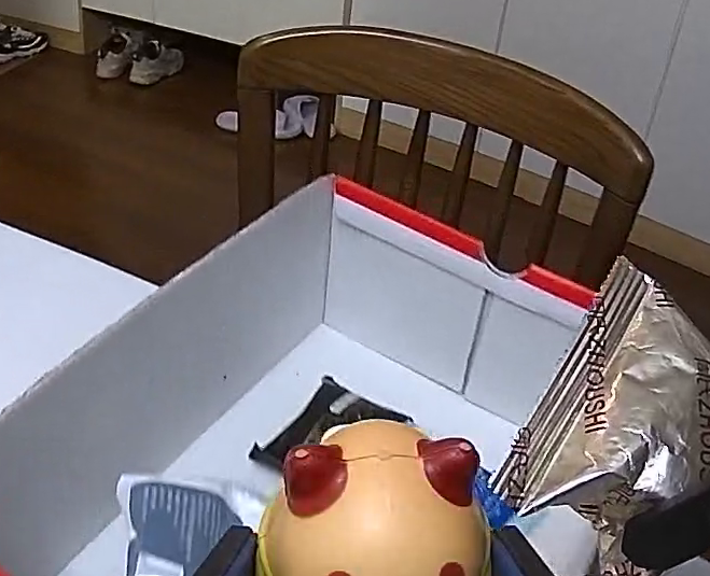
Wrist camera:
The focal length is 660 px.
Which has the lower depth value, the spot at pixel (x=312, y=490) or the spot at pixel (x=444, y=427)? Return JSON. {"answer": "spot at pixel (x=312, y=490)"}
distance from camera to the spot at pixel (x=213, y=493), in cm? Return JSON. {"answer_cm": 29.8}
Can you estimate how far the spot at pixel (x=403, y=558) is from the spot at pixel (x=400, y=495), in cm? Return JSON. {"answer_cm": 1.1}
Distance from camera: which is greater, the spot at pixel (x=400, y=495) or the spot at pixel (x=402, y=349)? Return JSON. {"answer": "spot at pixel (x=402, y=349)"}
